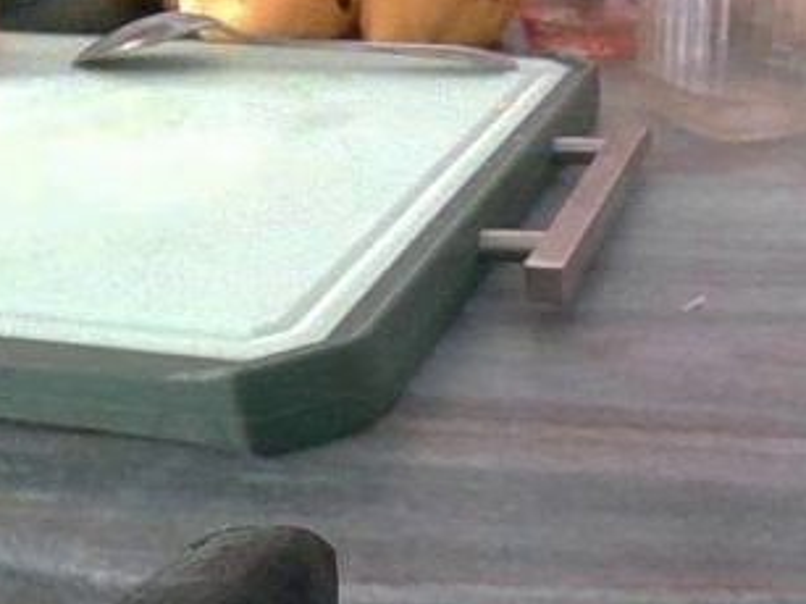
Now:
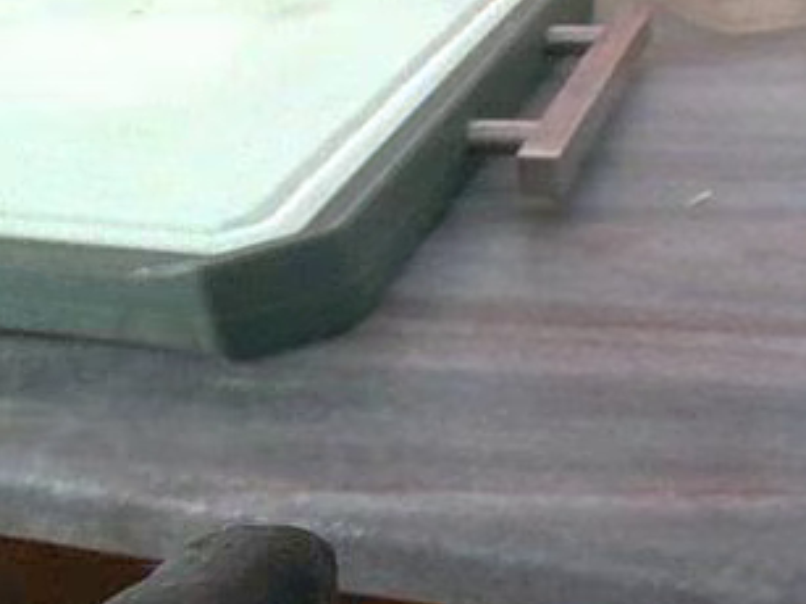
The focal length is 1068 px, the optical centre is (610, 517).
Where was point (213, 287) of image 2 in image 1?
[245, 391]
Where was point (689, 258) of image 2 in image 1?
[684, 362]
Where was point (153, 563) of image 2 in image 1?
out of view
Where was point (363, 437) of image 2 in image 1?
[380, 531]
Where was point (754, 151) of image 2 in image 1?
[746, 257]
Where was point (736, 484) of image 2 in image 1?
[724, 579]
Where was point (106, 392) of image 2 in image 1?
[142, 486]
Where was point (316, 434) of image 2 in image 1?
[337, 528]
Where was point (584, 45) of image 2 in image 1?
[588, 156]
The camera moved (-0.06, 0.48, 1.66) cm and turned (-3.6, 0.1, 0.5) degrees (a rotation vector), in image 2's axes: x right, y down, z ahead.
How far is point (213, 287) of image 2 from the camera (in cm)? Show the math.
In image 1: (245, 391)
Lens distortion: small
Corrected for the turn = (245, 391) rotated by (3.6, -0.1, -0.5) degrees = (238, 326)
Shift in y = 326 - 287 = 39 px
Pixels from centre = 326 - 517 = -191 px
Depth = (focal length * move down - pixels from centre * move ahead) / shift = (1068 * 0.48 - (-191) * 1.66) / 39 = (512.64 - (-317.06)) / 39 = 829.7 / 39 = 21.3 cm
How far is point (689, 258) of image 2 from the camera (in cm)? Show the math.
In image 1: (684, 362)
Lens distortion: small
Corrected for the turn = (684, 362) rotated by (3.6, -0.1, -0.5) degrees = (681, 292)
Shift in y = 292 - 258 = 34 px
Pixels from centre = 292 - 517 = -225 px
Depth = (focal length * move down - pixels from centre * move ahead) / shift = (1068 * 0.48 - (-225) * 1.66) / 34 = (512.64 - (-373.5)) / 34 = 886.14 / 34 = 26.1 cm
